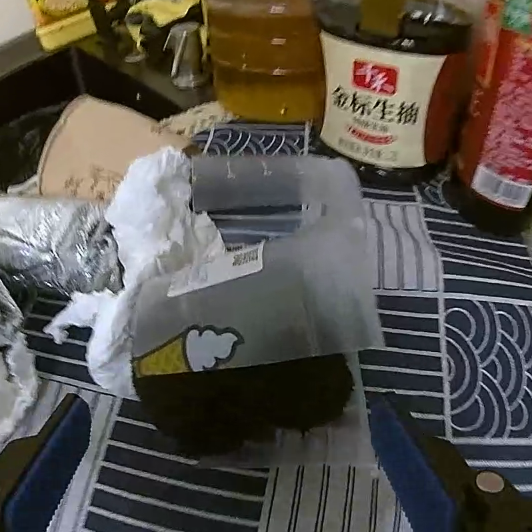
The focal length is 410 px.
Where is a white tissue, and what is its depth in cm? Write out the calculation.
Position in the image: (159, 237)
Edge pixels: (86, 357), (190, 186)
Apparent size = √((190 − 86)² + (357 − 186)²) = 200 px
Actual size ≈ 7.8 cm
Depth = focal length × actual size / apparent size = 410 × 7.8 / 200 = 16.0 cm
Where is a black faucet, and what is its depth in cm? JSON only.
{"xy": [97, 7], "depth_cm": 47.7}
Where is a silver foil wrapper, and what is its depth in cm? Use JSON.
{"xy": [59, 245], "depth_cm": 18.7}
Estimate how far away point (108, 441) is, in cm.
16.6
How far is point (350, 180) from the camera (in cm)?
16.4
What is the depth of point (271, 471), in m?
0.151
